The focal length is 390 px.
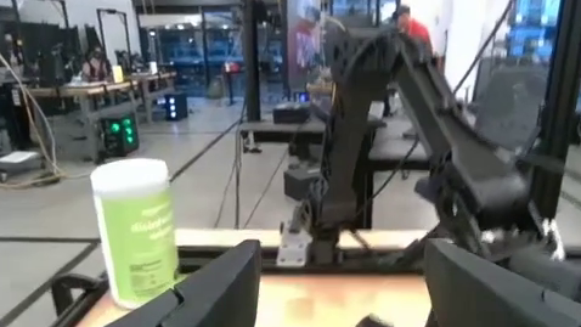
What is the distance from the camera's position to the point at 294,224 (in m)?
0.817

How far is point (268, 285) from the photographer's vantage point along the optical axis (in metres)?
0.654

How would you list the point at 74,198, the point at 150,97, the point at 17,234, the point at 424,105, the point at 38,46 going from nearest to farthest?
the point at 424,105 < the point at 17,234 < the point at 74,198 < the point at 38,46 < the point at 150,97

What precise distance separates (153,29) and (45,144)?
230.1 cm

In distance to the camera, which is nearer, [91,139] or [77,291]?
[77,291]

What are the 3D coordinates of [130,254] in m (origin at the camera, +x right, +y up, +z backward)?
(-0.231, -0.132, -0.570)

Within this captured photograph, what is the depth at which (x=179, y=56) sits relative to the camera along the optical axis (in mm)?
5845

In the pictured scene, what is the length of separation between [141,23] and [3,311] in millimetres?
4640

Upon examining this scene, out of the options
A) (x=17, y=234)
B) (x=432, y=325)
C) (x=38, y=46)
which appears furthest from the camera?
(x=38, y=46)

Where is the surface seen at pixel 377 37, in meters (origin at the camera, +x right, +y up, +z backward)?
(0.099, 0.143, -0.449)

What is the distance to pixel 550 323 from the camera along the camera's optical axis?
0.190 feet

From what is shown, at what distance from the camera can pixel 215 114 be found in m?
6.094

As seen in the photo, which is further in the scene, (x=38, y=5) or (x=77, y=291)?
(x=38, y=5)

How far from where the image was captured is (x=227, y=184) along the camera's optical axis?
12.173 ft

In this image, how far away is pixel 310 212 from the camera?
2.229 ft

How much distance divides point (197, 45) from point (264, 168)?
2.642 meters

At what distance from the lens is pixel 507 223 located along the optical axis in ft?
1.122

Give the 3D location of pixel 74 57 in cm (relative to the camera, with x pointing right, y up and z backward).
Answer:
(-250.8, 122.6, -471.4)

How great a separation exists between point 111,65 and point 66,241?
10.088 feet

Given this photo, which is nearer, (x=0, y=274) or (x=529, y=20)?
(x=0, y=274)

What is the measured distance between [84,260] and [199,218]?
832 mm

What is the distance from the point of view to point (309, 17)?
4.529 ft

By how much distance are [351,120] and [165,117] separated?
577.0 cm
